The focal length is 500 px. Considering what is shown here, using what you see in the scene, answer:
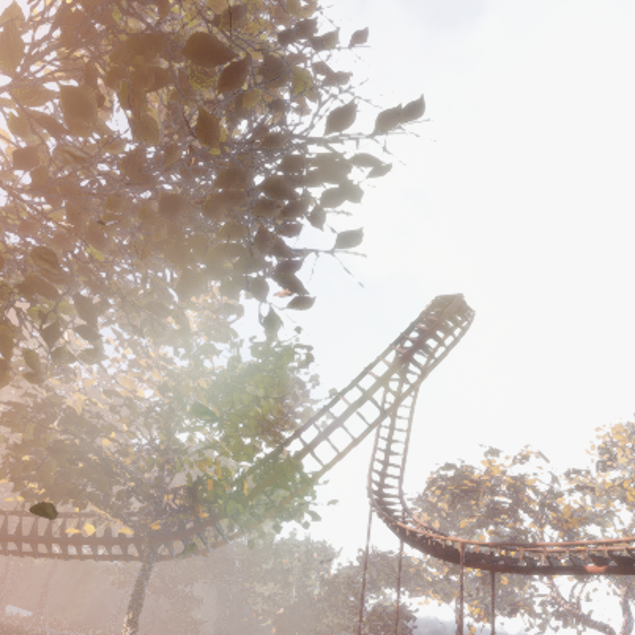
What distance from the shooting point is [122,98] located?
5.61 m

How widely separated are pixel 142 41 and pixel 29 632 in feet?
205

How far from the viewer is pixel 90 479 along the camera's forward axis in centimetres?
1974

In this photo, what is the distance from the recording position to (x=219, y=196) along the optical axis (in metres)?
6.57

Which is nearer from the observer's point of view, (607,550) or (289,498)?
(607,550)

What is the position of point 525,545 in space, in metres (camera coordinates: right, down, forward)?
(8.34, 9.16, 18.56)

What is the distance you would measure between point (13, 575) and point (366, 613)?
4877 cm

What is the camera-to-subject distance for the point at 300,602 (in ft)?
197

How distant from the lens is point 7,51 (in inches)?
222

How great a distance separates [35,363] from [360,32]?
9.73m

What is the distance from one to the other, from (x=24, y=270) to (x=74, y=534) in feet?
71.7

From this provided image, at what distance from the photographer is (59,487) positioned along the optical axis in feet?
67.3

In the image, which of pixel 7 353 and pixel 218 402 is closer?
pixel 7 353

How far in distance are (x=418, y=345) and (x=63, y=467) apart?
15.1m

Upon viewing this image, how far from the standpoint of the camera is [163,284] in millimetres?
8194

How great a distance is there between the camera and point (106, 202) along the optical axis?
6547 mm

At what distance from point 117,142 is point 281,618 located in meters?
66.1

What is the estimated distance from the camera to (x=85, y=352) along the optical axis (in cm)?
860

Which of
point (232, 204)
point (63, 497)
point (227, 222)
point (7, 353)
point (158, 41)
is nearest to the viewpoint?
point (158, 41)

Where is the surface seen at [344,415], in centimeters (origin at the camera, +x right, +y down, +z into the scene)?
(124, 439, 2170)

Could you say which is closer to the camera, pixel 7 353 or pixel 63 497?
pixel 7 353

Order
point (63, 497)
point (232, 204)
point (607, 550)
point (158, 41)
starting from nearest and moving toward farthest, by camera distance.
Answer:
point (158, 41), point (232, 204), point (607, 550), point (63, 497)

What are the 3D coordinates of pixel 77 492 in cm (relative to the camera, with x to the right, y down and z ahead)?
(-905, 677, 1918)
